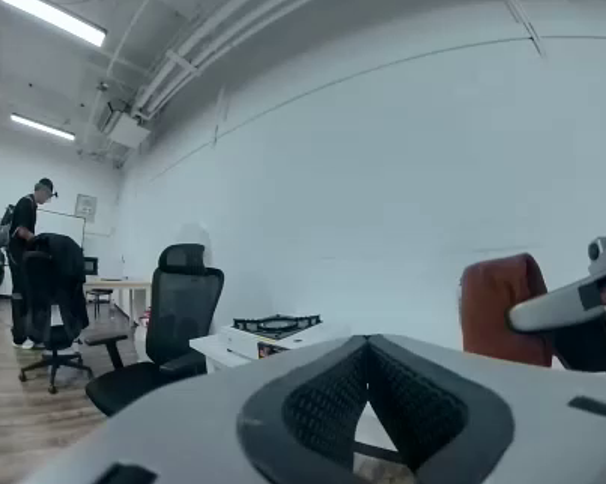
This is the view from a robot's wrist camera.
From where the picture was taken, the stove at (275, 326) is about 72 centimetres away.
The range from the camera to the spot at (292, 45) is 161 centimetres.
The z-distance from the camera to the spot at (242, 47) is 216 centimetres.
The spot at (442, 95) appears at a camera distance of 85 centimetres.
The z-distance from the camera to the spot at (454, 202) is 81 centimetres.
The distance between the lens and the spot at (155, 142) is 342 centimetres.
